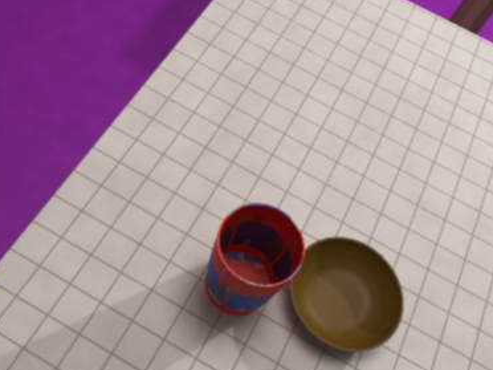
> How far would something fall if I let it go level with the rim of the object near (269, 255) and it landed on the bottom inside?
13 centimeters.
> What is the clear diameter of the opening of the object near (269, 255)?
9 centimeters.
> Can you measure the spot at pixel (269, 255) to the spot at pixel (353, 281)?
13 centimeters.
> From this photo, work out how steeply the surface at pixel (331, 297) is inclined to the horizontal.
0°.
